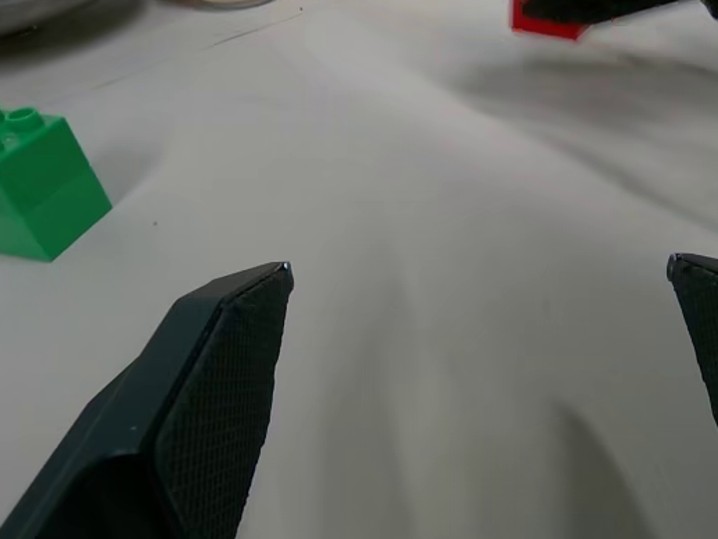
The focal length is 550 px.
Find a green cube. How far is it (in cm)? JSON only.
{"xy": [47, 193], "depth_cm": 17.1}
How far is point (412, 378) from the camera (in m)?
0.138
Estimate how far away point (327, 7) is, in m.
0.359
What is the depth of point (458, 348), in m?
0.145
